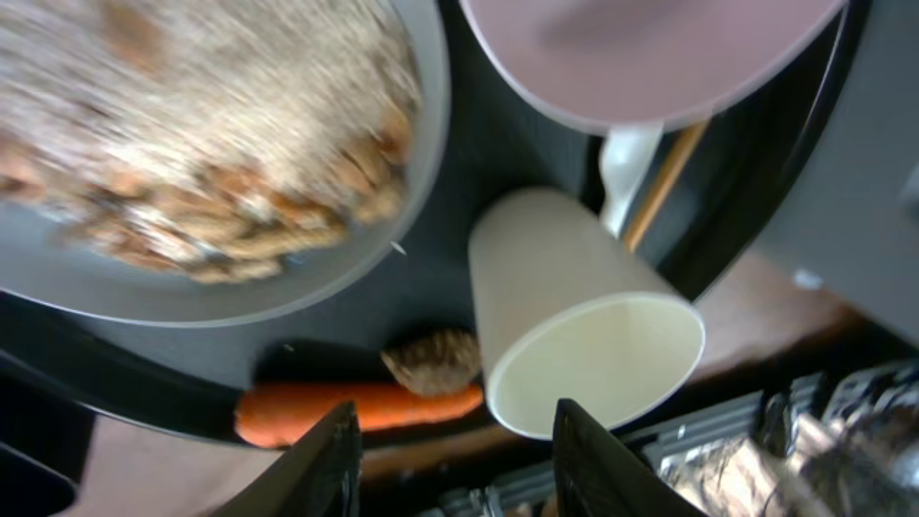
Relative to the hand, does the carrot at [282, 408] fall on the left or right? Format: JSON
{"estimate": "left"}
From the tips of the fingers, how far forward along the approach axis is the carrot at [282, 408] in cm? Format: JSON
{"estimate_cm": 10.8}
